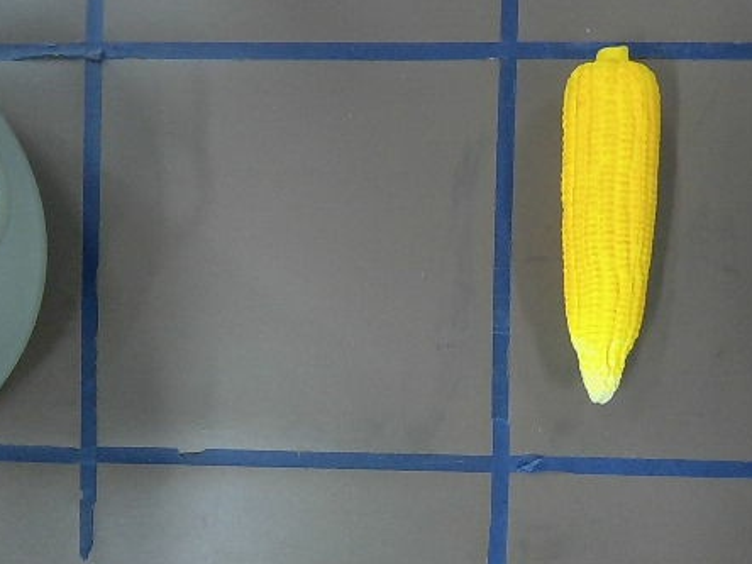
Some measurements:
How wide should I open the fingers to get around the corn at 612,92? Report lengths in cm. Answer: 4.6 centimeters.
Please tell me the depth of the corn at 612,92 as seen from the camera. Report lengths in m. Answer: 0.403 meters.
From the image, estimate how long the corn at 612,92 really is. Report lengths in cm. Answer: 18.4 centimeters.
